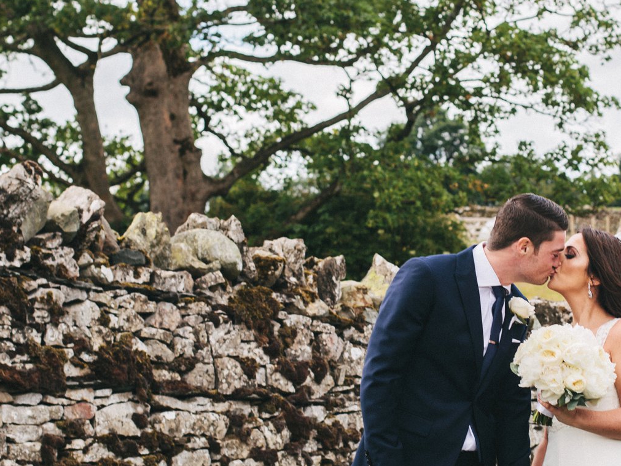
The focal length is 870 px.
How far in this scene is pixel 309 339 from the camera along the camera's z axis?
20.4 ft

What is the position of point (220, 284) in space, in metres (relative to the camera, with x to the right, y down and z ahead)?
(-0.60, 0.35, 5.94)

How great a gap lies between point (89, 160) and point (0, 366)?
9380mm

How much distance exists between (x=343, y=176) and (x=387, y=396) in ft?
34.4

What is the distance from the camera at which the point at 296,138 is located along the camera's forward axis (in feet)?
47.6

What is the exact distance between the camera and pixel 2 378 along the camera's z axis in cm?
510

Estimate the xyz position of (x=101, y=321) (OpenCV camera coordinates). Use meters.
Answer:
(-1.26, 0.54, 5.48)

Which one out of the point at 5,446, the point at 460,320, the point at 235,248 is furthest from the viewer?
the point at 235,248

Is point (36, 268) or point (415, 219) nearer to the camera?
point (36, 268)

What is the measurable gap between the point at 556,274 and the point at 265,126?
1238cm

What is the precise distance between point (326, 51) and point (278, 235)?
323cm

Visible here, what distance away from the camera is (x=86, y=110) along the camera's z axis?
1436 centimetres

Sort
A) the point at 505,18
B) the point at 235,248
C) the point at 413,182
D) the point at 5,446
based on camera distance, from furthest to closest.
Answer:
the point at 505,18, the point at 413,182, the point at 235,248, the point at 5,446

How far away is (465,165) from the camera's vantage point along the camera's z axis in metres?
15.1

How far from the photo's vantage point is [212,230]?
608 cm

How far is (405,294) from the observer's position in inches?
144

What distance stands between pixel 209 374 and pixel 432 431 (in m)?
2.51

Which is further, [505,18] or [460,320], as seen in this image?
[505,18]

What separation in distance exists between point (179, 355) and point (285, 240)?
48.1 inches

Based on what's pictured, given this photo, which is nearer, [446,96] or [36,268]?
[36,268]

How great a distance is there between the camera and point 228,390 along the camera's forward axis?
5.86m

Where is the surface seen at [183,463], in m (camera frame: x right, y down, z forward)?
(-0.80, 1.47, 5.64)

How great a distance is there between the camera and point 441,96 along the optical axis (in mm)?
14468
